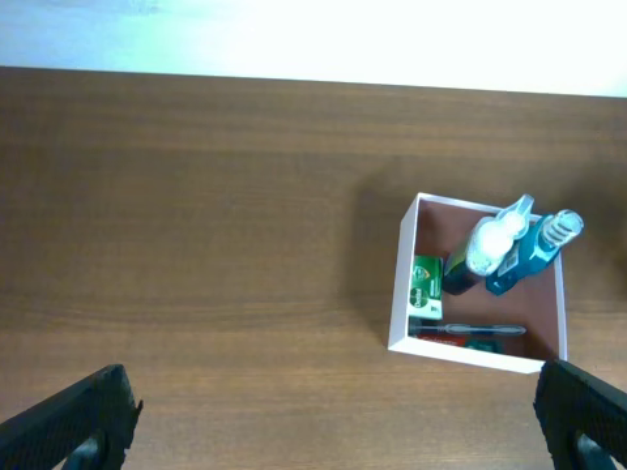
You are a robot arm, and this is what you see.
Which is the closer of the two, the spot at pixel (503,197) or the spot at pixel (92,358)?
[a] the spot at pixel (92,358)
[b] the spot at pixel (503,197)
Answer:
[a] the spot at pixel (92,358)
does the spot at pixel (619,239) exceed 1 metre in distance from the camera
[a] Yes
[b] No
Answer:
[b] No
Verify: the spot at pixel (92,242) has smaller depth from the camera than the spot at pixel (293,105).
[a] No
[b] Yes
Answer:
[b] Yes
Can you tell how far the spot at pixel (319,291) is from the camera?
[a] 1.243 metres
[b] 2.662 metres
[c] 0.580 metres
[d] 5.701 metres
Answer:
[c] 0.580 metres
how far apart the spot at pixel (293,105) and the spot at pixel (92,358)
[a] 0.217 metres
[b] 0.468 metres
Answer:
[b] 0.468 metres
